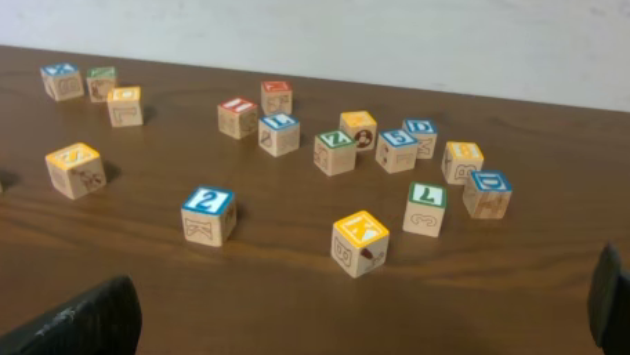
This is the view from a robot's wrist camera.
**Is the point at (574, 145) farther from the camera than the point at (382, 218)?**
yep

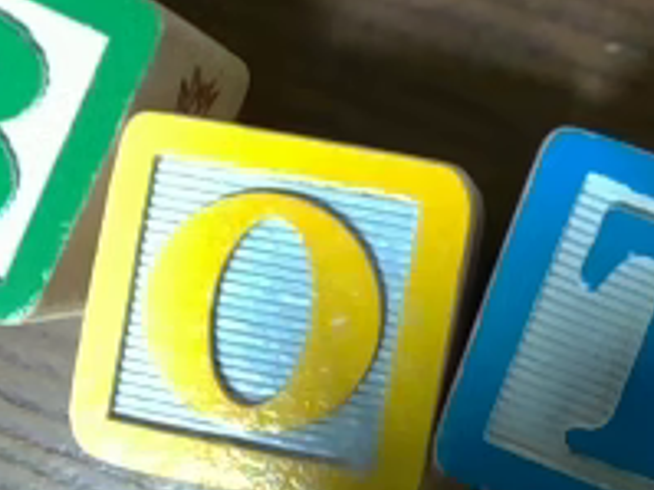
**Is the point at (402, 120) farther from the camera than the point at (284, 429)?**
yep

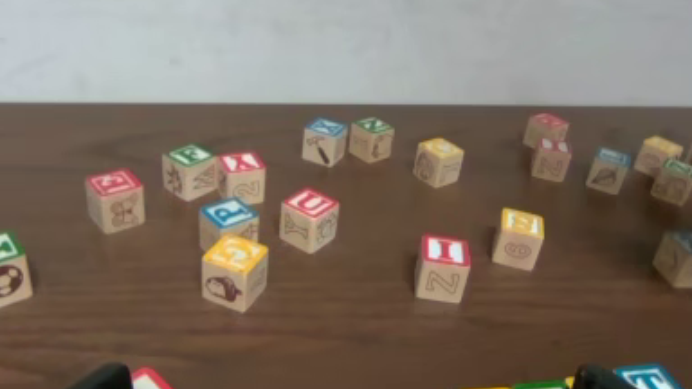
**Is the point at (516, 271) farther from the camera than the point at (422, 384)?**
yep

